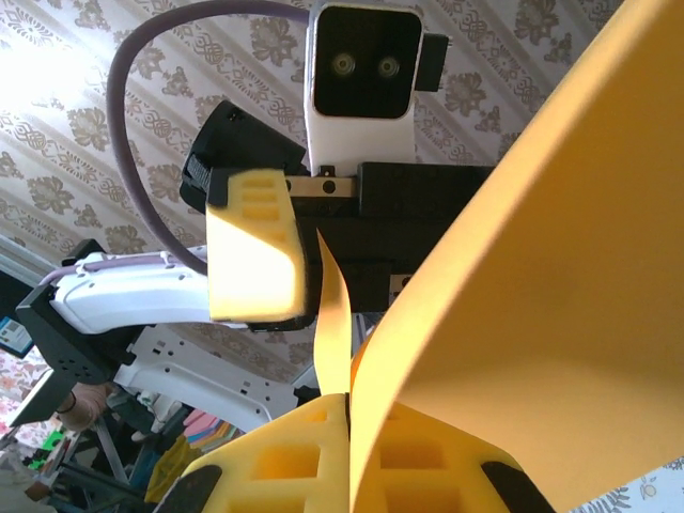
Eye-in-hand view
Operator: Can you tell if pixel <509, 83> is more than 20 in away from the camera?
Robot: yes
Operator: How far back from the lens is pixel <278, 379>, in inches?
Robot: 35.6
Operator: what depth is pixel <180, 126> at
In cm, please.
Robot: 63.1
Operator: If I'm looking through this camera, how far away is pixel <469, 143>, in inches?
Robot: 27.5
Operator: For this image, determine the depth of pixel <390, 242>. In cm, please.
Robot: 19.0
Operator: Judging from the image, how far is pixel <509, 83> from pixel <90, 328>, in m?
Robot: 0.661
